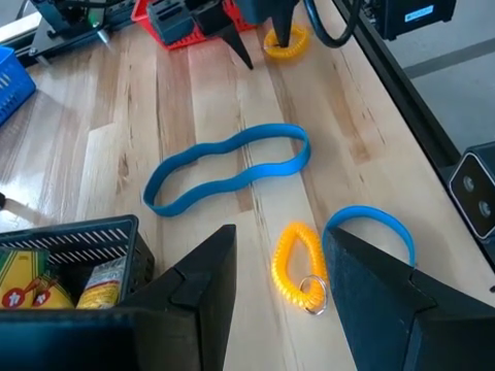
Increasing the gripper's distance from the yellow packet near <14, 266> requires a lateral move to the right.
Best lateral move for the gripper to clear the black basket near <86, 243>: right.
